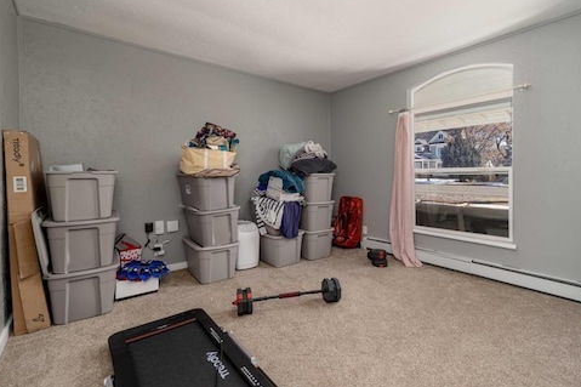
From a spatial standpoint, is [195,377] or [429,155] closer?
[195,377]

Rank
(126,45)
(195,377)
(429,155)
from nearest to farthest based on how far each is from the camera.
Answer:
(195,377) → (126,45) → (429,155)

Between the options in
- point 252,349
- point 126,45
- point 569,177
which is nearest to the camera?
point 252,349

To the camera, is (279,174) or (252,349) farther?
(279,174)

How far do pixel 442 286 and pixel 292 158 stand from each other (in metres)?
2.16

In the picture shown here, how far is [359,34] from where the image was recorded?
2.57 metres

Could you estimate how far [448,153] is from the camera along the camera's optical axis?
3.14 meters

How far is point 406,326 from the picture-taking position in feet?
6.48

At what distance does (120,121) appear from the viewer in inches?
110

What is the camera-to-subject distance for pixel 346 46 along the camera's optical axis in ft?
9.22

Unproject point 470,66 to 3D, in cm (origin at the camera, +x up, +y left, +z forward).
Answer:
(135, -189, 280)

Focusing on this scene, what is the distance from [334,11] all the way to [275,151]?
1989 millimetres

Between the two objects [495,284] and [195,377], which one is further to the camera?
[495,284]

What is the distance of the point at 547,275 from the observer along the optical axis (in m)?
2.43

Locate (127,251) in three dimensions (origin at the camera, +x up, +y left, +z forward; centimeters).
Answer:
(-51, 145, 258)

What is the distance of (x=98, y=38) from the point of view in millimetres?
2639

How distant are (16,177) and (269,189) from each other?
2.22 meters

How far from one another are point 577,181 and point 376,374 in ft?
7.62

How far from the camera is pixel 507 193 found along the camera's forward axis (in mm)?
2685

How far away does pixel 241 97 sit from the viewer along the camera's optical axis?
3530 mm

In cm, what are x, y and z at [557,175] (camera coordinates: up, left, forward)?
(17, -232, 235)

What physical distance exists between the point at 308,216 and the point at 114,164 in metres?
2.16

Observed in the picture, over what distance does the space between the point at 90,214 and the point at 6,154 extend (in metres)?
0.60
